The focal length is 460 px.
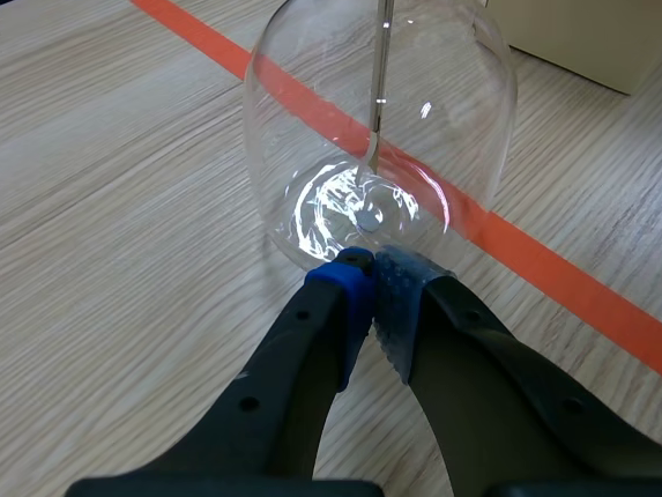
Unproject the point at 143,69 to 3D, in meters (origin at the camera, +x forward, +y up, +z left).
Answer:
(0.268, 0.106, 0.110)

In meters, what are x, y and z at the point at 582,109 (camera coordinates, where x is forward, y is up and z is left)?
(0.235, 0.073, -0.132)

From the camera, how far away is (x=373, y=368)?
0.527 feet

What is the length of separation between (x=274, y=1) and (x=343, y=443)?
285mm

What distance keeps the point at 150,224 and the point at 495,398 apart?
169mm

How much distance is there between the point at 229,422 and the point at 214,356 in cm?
10.7

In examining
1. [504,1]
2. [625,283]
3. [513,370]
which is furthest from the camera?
[504,1]

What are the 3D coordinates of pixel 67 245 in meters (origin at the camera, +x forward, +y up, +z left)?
(0.197, 0.001, 0.114)

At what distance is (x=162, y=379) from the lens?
16.2cm

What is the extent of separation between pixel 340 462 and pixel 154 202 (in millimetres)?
138

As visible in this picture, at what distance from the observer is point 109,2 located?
317 mm

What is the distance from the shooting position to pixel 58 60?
277mm

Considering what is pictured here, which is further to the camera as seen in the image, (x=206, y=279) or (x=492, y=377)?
(x=206, y=279)

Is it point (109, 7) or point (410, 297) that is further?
point (109, 7)

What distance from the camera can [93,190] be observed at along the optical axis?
215 millimetres

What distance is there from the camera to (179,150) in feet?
0.746

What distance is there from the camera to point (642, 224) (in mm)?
192

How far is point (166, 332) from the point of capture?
172 millimetres

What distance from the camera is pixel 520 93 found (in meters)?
0.244

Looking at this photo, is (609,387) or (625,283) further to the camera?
(625,283)

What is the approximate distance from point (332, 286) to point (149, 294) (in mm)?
107

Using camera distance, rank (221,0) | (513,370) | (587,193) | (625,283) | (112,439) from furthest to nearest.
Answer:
(221,0) > (587,193) > (625,283) > (112,439) > (513,370)

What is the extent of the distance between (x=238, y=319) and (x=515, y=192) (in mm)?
134
